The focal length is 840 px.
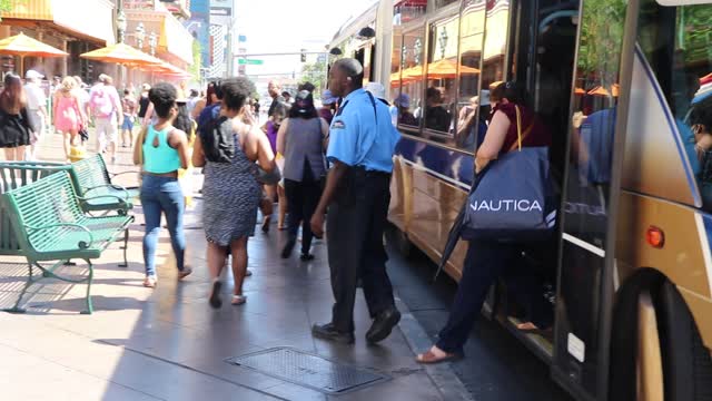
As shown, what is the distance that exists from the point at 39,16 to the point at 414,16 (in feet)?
56.5

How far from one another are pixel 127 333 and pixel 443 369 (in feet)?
7.48

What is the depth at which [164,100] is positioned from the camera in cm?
721

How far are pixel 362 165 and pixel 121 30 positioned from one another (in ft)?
66.6

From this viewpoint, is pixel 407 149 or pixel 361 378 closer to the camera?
pixel 361 378

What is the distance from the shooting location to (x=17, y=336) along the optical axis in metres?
5.76

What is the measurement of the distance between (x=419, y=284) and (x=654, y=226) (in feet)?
16.3

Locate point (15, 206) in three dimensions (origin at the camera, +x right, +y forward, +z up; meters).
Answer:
(-2.55, 6.27, -0.05)

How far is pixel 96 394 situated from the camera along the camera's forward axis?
4766 millimetres

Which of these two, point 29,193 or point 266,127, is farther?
point 266,127

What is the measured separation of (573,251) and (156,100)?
4.23 m

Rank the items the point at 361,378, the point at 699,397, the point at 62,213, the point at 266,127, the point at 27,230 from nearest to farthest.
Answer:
the point at 699,397, the point at 361,378, the point at 27,230, the point at 62,213, the point at 266,127

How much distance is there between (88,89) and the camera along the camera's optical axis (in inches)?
1107

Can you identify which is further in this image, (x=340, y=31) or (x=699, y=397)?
(x=340, y=31)

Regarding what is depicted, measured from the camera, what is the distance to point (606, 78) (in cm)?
397

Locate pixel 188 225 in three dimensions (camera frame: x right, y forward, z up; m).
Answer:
(-2.22, 11.12, -0.33)

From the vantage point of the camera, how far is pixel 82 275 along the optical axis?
7.63m

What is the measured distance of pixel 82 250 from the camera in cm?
645

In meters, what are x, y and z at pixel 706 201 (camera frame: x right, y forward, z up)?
(1.37, 3.27, 0.00)

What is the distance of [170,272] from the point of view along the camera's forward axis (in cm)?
825

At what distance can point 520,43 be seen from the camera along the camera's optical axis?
559 centimetres

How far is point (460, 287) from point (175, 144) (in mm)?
3153

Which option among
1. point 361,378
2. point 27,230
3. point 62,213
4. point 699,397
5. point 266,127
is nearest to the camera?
point 699,397
